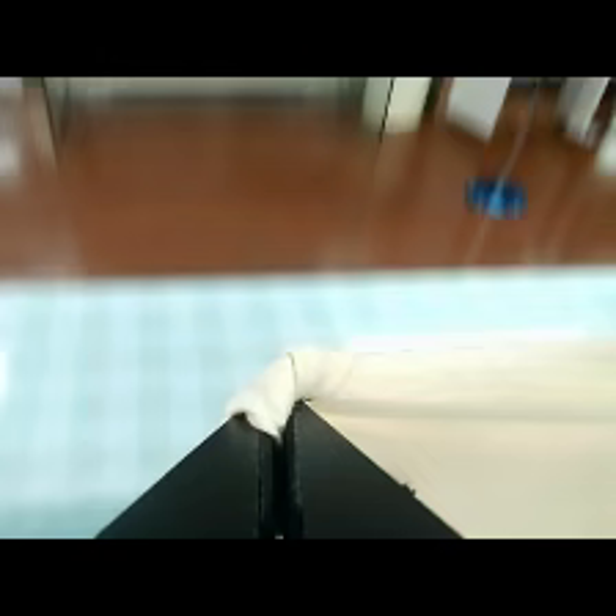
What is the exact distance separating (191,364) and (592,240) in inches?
29.02

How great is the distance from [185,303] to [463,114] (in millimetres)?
815

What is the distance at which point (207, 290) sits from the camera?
971 millimetres

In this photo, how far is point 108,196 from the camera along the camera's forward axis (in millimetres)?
1115

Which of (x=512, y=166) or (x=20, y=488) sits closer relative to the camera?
(x=20, y=488)

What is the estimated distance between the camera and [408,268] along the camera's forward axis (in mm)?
1049

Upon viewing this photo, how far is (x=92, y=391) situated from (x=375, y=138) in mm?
799

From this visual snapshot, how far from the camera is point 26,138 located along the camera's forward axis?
1223mm

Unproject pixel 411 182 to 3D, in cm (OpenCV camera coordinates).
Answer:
(23.1, -25.2, 122.7)

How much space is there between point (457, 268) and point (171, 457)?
1.838 ft

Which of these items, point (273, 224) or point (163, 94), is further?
point (163, 94)

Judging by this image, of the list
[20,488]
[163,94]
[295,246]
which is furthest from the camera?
[163,94]

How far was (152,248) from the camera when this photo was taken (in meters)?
1.03

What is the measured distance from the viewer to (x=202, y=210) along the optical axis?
110.9cm

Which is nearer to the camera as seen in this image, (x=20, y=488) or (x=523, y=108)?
(x=20, y=488)

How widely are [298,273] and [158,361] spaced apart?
271 mm

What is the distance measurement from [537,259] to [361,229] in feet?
0.97

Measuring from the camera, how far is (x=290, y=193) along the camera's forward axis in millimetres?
1167

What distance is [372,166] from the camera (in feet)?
4.12

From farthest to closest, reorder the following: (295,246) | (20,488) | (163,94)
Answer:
(163,94) → (295,246) → (20,488)

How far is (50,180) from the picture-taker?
113.5cm

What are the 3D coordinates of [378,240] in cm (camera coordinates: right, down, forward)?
(15.1, -12.9, 109.3)

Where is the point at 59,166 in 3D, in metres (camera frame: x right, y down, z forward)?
(-0.402, -0.269, 1.165)
